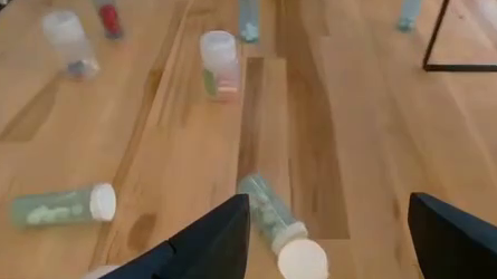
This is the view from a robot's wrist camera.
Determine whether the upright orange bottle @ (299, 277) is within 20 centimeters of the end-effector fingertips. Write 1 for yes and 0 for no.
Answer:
1
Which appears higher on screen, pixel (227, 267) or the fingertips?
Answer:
the fingertips
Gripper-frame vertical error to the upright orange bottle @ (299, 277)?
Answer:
7.1 centimeters down
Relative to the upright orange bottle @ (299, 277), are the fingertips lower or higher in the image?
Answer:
higher
